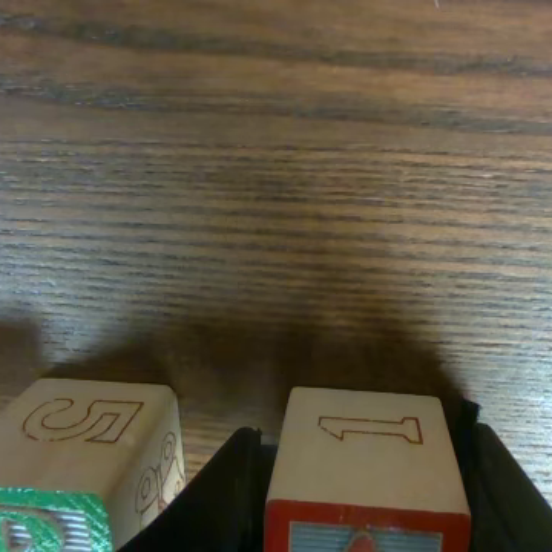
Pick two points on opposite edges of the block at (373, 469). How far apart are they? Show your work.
Actual size ≈ 2.8 cm
Opposite edges: (273, 469), (457, 469)
Size in the image = 457 - 273 = 184 px
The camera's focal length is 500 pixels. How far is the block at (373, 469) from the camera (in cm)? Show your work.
Distance from the camera = focal length × actual size / size in the image = 500 × 2.8 / 184 = 7.6 cm
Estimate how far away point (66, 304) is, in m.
0.10
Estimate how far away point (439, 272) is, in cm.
9.0
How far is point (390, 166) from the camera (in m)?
0.09
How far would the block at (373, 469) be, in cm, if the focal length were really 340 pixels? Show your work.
Distance from the camera = focal length × actual size / size in the image = 340 × 2.8 / 184 = 5.2 cm
